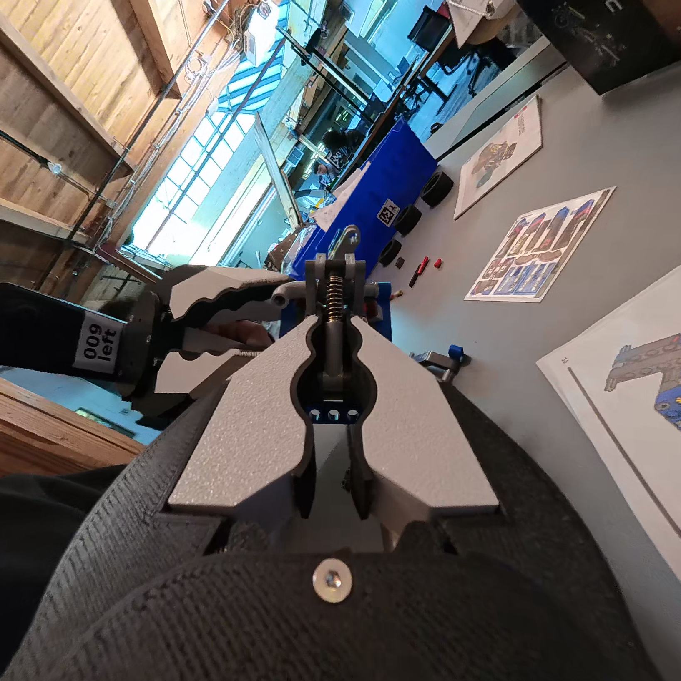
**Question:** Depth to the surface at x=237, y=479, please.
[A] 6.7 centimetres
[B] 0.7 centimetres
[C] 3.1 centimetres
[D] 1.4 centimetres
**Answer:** [A]

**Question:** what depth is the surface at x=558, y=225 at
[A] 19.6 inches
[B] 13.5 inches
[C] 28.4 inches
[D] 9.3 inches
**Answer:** [D]

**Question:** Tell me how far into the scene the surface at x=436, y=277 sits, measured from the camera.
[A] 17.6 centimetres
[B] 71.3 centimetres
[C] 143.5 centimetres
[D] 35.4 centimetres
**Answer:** [D]

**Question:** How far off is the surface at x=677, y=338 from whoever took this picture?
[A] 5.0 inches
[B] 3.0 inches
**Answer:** [A]

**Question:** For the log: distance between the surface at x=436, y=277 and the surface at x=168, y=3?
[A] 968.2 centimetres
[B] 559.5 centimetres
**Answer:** [B]

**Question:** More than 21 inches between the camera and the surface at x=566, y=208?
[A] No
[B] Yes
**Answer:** [A]

